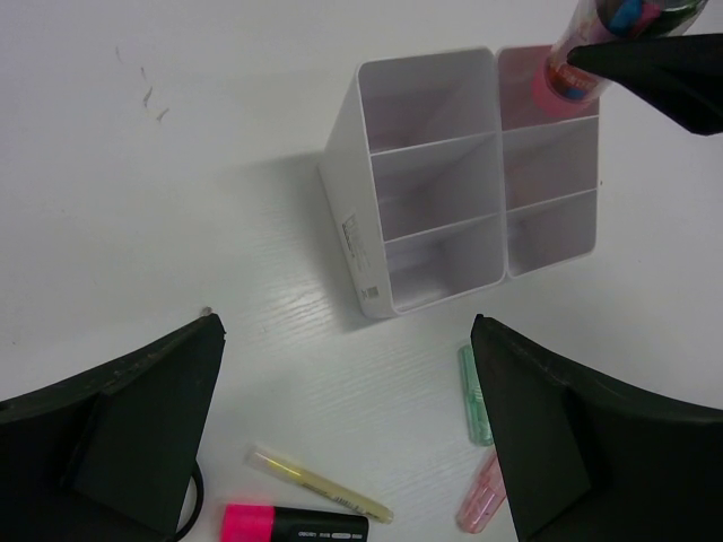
To measure how far the pink highlighter seen at [486, 497] is from the gripper, holding the tape's zero end at the gripper, which way would the tape run as seen from the camera, left or right?
right
Splitting the image down the middle, would the right piece hold more or less of the pink highlighter seen at [486, 497] than the left piece?
more
